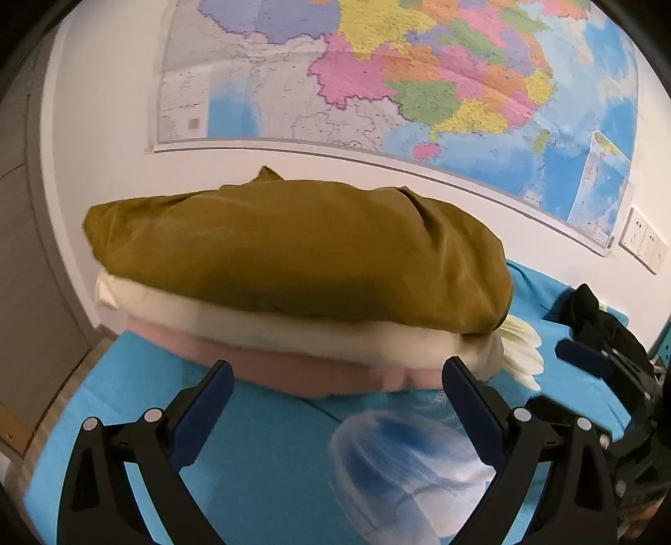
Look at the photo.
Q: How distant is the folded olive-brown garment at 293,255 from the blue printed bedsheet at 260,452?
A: roughly 5.9 in
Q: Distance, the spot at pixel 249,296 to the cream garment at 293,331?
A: roughly 1.5 in
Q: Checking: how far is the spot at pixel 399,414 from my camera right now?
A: roughly 7.7 in
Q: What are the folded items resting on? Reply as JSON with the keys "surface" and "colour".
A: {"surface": "printed sheet", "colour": "blue"}
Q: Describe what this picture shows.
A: Two dark grippers are in front of a stack of folded fabric items on a blue printed sheet, with a colourful map on the white wall behind.
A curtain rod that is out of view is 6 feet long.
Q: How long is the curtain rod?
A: The curtain rod is 6 feet long.
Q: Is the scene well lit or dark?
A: The scene is brightly and fairly evenly lit.
